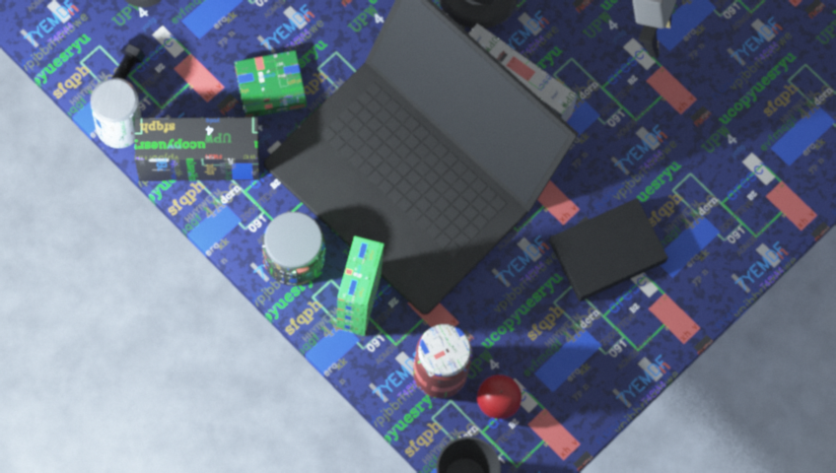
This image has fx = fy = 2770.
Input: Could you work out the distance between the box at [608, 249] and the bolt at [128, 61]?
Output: Approximately 0.74 meters.
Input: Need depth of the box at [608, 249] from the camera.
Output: Approximately 3.94 meters.
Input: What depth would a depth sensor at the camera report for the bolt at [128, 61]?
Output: Approximately 3.99 meters.
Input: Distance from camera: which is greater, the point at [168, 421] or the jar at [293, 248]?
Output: The point at [168, 421].
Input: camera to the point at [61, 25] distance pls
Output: Approximately 4.03 meters.
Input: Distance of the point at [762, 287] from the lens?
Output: Approximately 3.96 meters.
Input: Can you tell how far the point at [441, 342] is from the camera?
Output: Approximately 3.78 meters.
